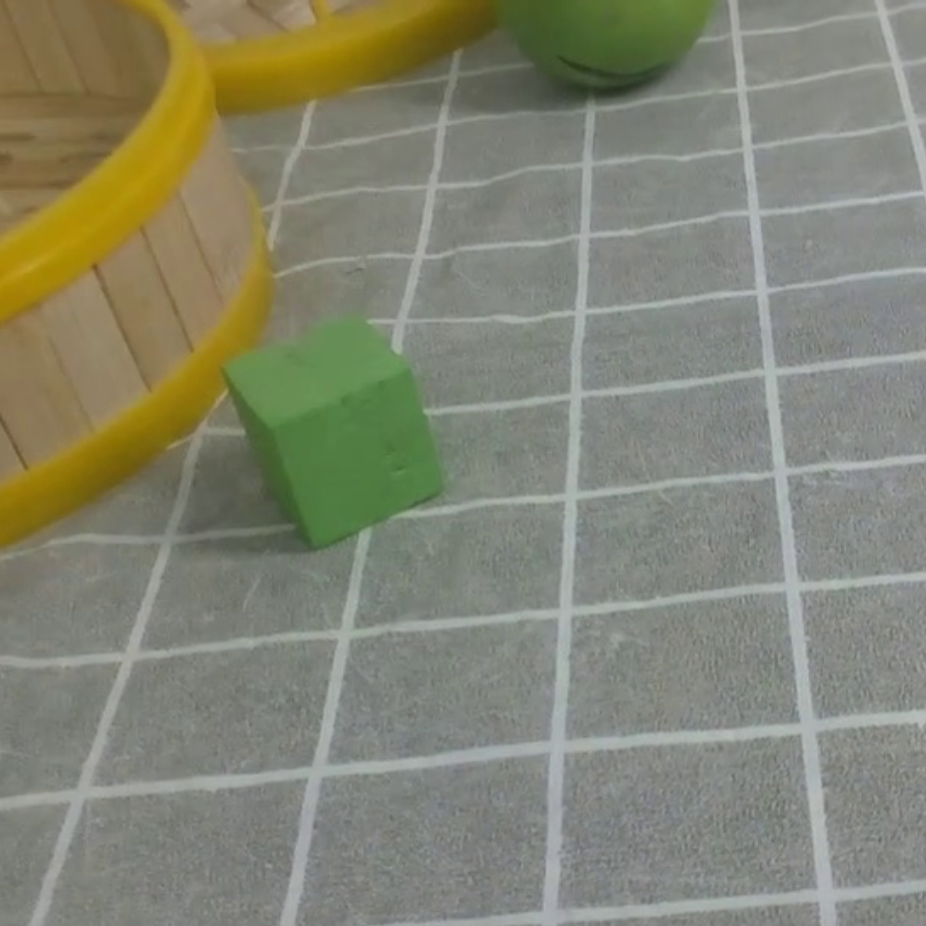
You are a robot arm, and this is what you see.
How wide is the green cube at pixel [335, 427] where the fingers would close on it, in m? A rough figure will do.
0.04
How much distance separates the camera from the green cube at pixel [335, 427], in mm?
341
